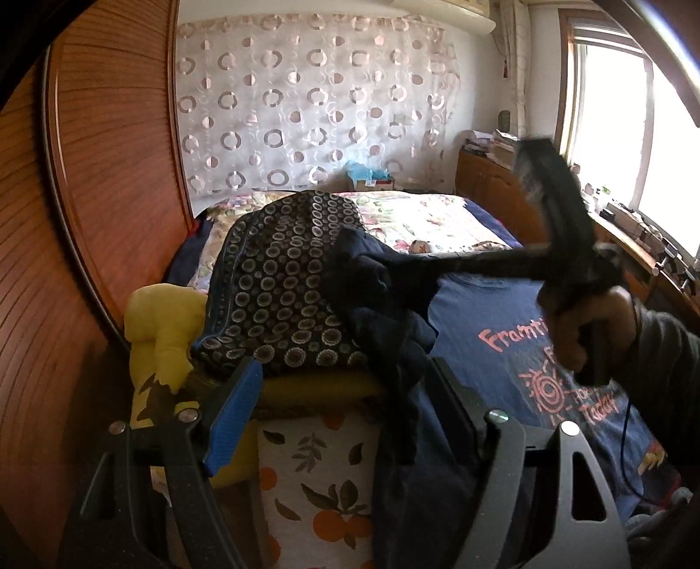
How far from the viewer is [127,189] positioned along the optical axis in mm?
531

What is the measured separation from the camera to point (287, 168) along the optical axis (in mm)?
1839

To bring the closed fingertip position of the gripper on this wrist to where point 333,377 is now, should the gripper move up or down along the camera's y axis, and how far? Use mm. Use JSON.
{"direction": "down", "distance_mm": 27}

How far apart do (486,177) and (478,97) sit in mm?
804

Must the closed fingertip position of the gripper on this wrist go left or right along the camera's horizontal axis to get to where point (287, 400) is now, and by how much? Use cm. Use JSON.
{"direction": "left", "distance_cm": 4.4}

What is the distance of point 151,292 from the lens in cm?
37.4

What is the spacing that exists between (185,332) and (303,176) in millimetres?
1833

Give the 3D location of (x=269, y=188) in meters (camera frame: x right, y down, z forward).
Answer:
(-0.573, -0.822, 1.898)

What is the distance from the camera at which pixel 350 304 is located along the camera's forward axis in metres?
0.23

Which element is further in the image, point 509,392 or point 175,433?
point 509,392

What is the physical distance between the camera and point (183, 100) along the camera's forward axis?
1.27m

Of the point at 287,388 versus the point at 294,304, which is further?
the point at 294,304

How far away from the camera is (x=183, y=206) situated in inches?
37.59

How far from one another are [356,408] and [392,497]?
0.09 metres

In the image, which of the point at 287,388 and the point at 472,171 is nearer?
the point at 287,388

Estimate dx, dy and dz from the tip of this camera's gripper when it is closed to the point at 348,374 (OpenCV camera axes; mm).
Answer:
(3, 25, 73)

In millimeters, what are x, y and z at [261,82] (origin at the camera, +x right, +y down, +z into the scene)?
(-574, -1473, 1379)

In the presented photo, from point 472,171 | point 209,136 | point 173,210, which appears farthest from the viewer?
point 472,171

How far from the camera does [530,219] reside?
1480mm

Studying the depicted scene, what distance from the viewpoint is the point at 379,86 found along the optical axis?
61.38 inches

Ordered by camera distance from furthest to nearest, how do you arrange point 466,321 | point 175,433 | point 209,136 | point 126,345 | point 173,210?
point 209,136 > point 173,210 > point 126,345 > point 466,321 > point 175,433

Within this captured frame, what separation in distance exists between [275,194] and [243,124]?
2.722ft

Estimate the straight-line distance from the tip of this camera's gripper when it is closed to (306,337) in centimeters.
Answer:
8.0

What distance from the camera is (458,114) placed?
5.835ft

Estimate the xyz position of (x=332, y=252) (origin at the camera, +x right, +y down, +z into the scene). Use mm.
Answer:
(-13, -45, 275)

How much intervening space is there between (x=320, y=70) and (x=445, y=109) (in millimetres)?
1050

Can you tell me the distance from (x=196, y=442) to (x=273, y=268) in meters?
0.23
